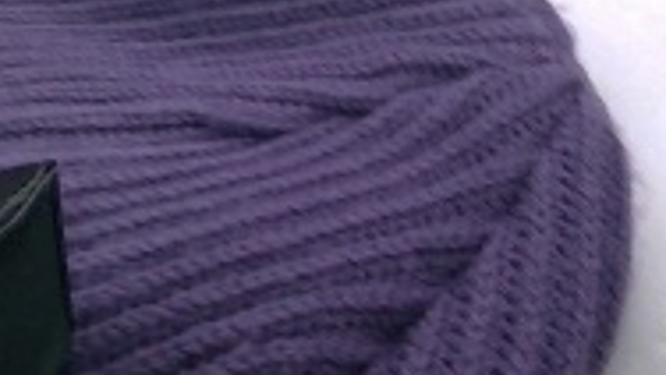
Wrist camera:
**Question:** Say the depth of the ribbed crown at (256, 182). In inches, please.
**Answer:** 4.6 inches.

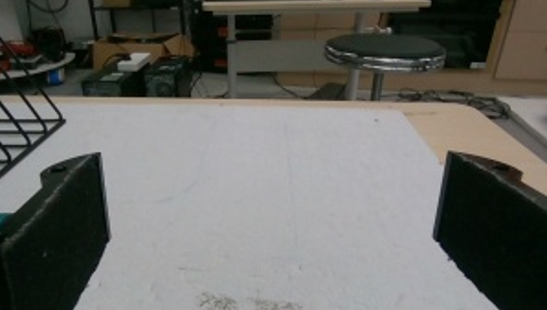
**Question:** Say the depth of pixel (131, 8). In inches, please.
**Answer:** 114.4 inches.

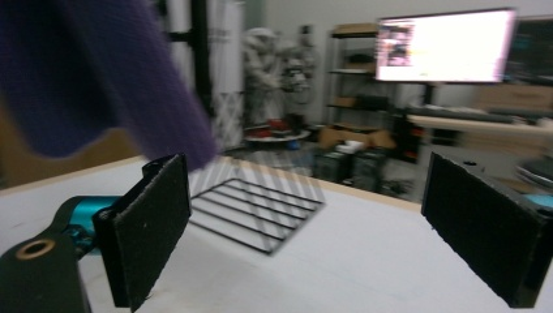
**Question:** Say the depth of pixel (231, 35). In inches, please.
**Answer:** 91.7 inches.

